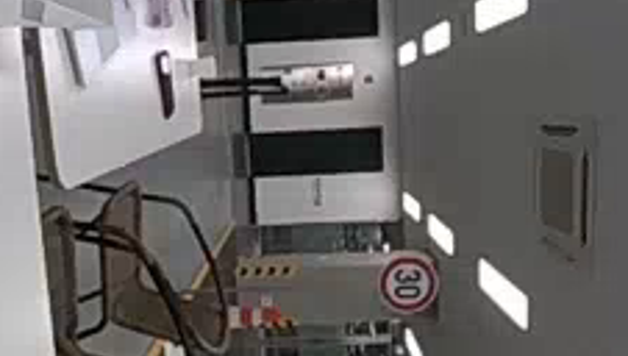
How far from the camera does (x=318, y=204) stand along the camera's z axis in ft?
28.16

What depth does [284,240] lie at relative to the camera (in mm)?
8491

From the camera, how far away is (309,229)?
859.0cm

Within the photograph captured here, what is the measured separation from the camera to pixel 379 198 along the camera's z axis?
8.68 metres

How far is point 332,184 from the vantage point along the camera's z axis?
28.166ft
